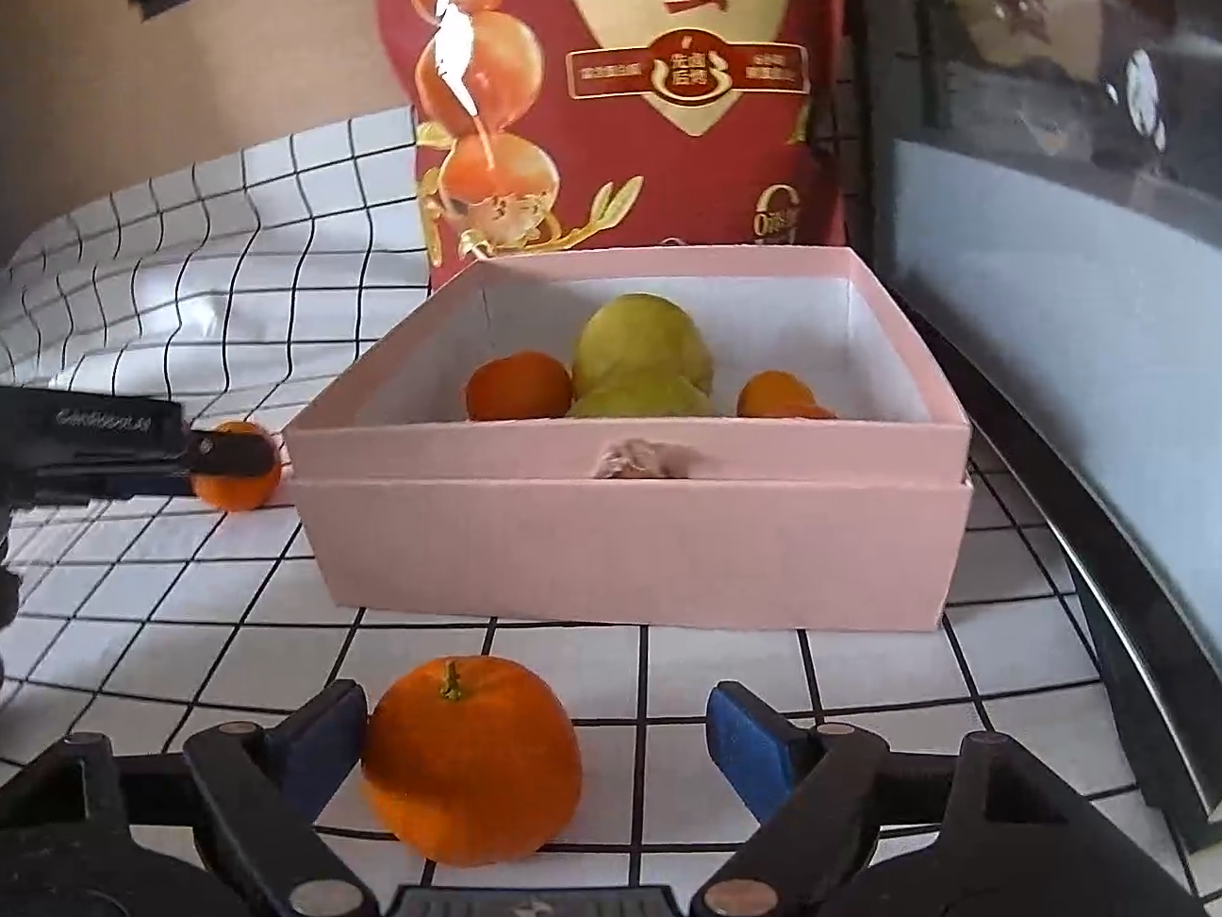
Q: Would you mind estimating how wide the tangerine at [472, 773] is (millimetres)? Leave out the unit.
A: 42
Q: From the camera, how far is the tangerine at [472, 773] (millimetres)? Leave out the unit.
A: 119
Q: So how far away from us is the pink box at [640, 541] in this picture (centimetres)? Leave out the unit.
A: 19.2
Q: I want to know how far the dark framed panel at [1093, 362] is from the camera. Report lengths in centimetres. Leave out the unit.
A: 16.0
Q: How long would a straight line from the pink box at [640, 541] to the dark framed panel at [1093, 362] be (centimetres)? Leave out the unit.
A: 15.4
